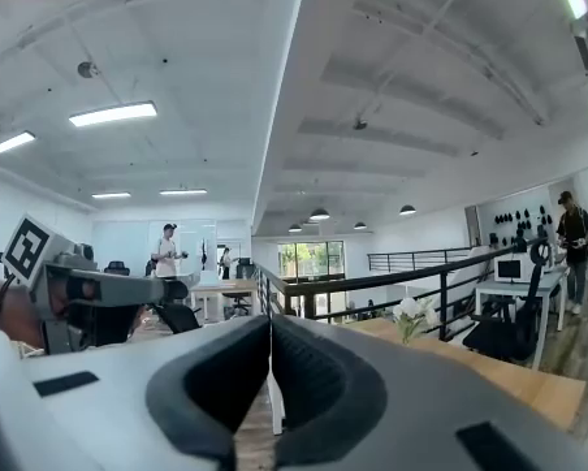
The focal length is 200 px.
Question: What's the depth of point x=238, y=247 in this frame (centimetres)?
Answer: About 598 centimetres.

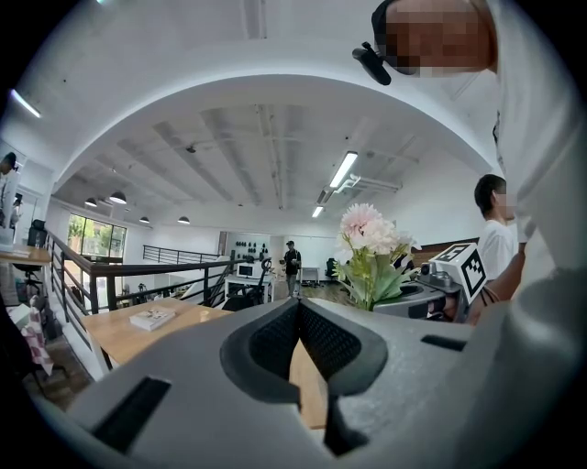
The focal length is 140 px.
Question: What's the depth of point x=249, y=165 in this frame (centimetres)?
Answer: About 357 centimetres.

